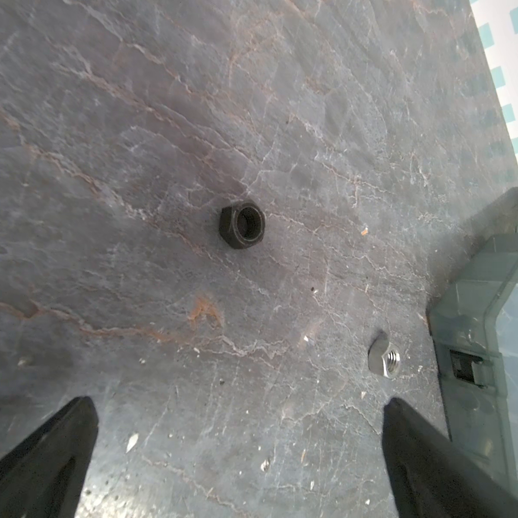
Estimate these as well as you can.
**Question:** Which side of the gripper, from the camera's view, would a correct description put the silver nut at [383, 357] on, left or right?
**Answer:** right

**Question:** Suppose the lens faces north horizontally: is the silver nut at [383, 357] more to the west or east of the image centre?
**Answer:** east

